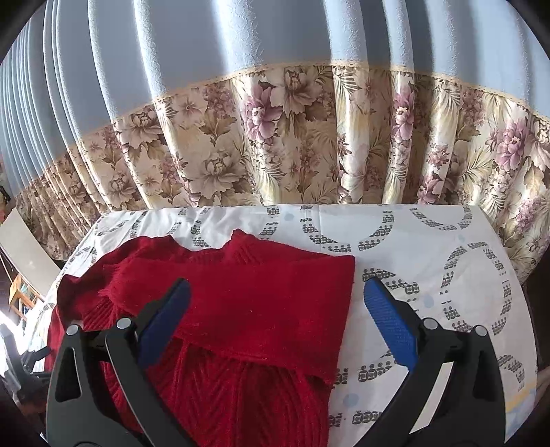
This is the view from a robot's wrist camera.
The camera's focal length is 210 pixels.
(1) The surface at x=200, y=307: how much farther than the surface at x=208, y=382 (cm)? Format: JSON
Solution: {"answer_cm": 6.4}
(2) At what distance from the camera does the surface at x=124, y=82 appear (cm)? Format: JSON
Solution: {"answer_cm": 40.4}
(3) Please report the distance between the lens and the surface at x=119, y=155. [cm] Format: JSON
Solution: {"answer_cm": 62.1}
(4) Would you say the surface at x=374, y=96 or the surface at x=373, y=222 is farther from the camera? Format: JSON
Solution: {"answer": "surface at x=374, y=96"}
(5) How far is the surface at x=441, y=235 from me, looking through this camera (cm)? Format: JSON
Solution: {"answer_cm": 27.0}
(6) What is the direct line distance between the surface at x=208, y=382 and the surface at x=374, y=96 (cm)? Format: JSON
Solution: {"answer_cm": 57.4}
